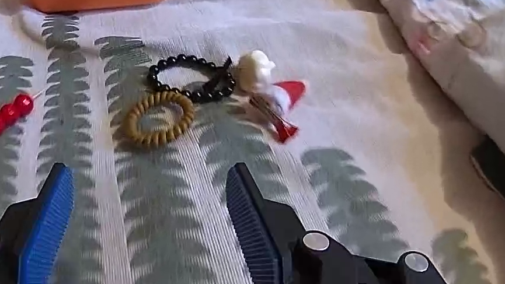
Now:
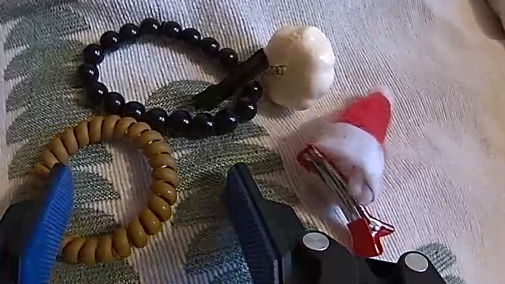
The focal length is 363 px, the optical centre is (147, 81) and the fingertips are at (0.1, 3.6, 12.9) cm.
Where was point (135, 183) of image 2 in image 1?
[175, 119]
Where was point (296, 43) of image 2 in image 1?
[248, 56]
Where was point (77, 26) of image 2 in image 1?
[144, 59]
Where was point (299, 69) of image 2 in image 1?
[250, 68]
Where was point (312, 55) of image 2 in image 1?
[255, 61]
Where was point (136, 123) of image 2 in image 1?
[176, 95]
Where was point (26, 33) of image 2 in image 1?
[116, 63]
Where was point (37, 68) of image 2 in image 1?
[124, 78]
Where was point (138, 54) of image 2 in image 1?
[176, 70]
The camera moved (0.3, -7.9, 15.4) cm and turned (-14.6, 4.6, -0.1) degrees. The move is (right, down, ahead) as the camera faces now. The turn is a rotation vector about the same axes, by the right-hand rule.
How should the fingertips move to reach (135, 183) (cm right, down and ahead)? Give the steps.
In image 1: (175, 119)
Lens distortion: small
Corrected for the turn = (175, 119) rotated by (14.6, -4.6, 0.1) degrees = (146, 26)
Shift in y = 26 − 183 = -157 px
Pixels from centre = 26 − 81 = -55 px
Depth = (focal length × move down − pixels from centre × move ahead) / shift = (363 × (-7.9) − (-55) × 15.4) / (-157) = (-2867.7 − (-847)) / (-157) = -2020.7 / (-157) = 12.9 cm
Right of the camera ≈ -0.4 cm
Down from the camera ≈ 3.8 cm
From the fingertips = (right, down, depth) − fingertips = (-0.4, 3.8, 12.9) − (0.1, 3.6, 12.9) = (-0.5, 0.2, 0.0) cm
Would closing now pinch that exact spot? yes
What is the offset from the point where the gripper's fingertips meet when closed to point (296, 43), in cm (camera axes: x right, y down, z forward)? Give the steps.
In image 1: (248, 56)
Lens distortion: small
Corrected for the turn = (248, 56) rotated by (14.6, -4.6, 0.1) degrees = (222, -39)
Shift in y = -39 − 43 = -82 px
Pixels from centre = -39 − 81 = -120 px
Depth = (focal length × move down − pixels from centre × move ahead) / shift = (363 × (-7.9) − (-120) × 15.4) / (-82) = (-2867.7 − (-1848)) / (-82) = -1019.7 / (-82) = 12.4 cm
Right of the camera ≈ 5.4 cm
Down from the camera ≈ -1.4 cm
From the fingertips = (right, down, depth) − fingertips = (5.4, -1.4, 12.4) − (0.1, 3.6, 12.9) = (5.3, -5.0, -0.5) cm
Would closing now pinch that exact spot? no
